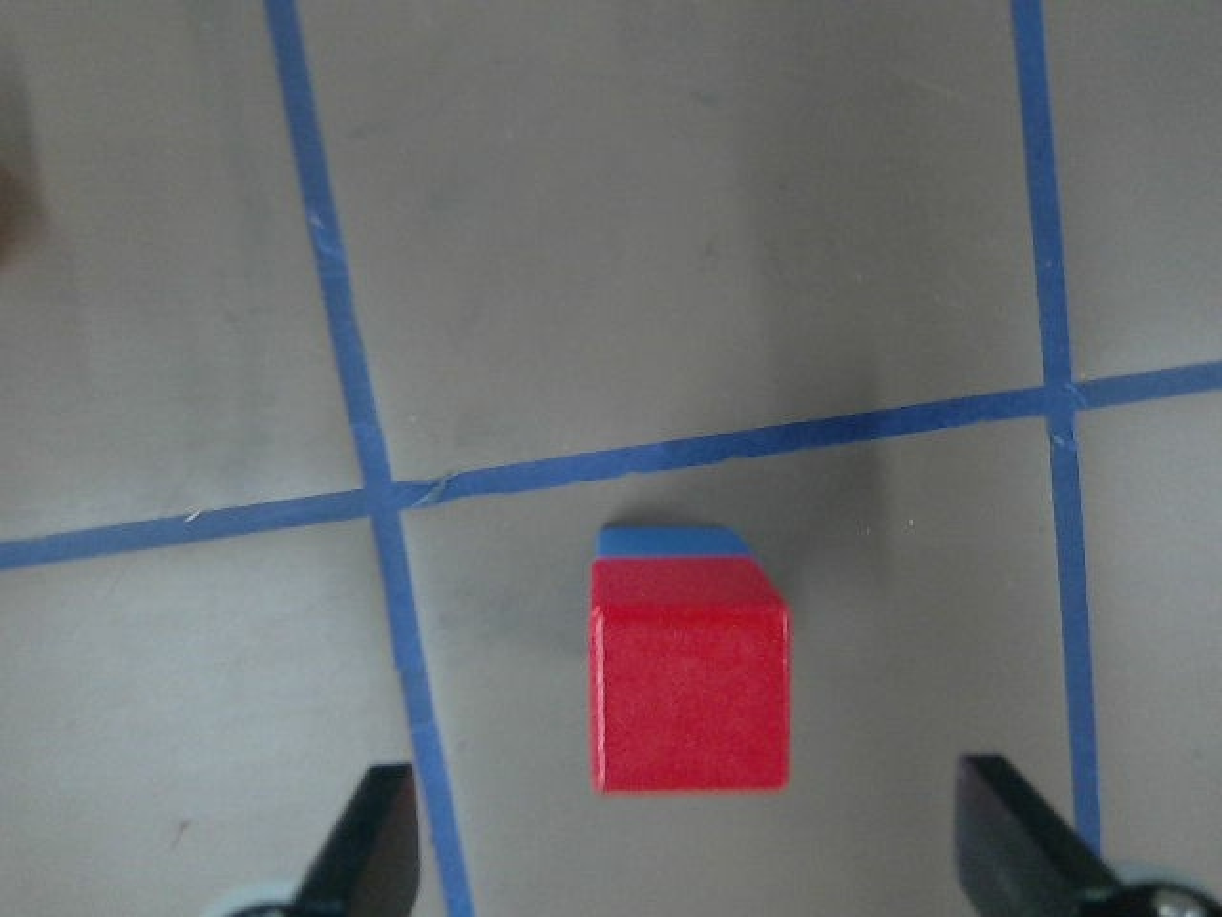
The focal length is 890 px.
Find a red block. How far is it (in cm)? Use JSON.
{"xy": [690, 631], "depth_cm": 21.1}
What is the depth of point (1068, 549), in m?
0.311
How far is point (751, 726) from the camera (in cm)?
21.4
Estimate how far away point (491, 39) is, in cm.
28.1
